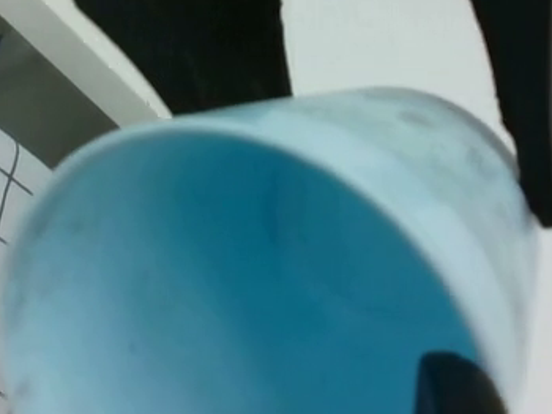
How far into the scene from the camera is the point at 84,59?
0.676m

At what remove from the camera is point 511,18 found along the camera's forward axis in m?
0.156

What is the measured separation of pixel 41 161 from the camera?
0.619 metres

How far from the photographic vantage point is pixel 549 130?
0.161 meters

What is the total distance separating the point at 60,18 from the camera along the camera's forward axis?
2.108 feet

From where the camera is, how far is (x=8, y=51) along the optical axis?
3.770 ft

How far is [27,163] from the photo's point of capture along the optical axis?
60.3 centimetres

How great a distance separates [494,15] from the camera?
0.157m
